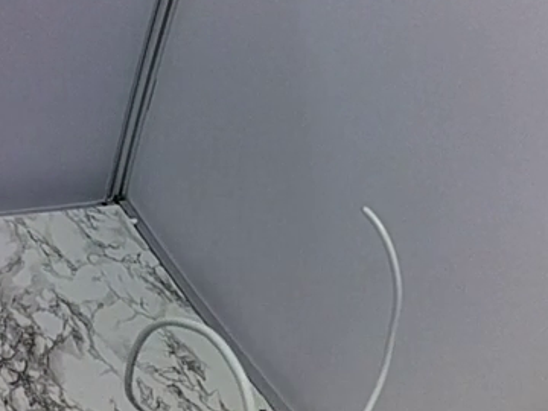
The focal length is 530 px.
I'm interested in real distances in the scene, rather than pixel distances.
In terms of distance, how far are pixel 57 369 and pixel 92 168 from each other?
0.479 m

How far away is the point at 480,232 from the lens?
52.5cm

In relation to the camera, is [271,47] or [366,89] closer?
[366,89]

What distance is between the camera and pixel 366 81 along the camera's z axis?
61.1 centimetres

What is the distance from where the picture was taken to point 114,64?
918 millimetres

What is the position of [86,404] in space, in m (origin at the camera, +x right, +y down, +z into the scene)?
(-0.245, 0.266, 0.633)

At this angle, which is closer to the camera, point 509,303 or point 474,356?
point 509,303

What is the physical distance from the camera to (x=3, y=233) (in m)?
0.831

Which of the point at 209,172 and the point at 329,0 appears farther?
the point at 209,172

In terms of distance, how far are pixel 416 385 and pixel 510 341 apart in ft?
0.458

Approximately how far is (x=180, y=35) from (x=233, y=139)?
0.237 meters

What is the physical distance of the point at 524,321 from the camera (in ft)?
1.621

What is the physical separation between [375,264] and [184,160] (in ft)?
1.365

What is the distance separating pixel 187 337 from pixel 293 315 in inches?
7.15

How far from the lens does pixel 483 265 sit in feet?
1.721

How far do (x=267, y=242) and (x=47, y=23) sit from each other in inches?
20.12

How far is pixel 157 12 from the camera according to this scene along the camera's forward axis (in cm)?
90.1

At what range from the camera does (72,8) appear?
795 millimetres

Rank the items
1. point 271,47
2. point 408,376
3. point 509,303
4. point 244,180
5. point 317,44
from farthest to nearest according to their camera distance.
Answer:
1. point 244,180
2. point 271,47
3. point 317,44
4. point 408,376
5. point 509,303

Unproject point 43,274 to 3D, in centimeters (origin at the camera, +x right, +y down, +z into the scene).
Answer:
(-37.4, 11.7, 79.5)

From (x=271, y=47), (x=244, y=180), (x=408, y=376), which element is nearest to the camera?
(x=408, y=376)

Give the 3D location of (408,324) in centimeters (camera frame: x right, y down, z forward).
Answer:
(16.0, 14.2, 60.1)

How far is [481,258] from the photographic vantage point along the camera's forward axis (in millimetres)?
525
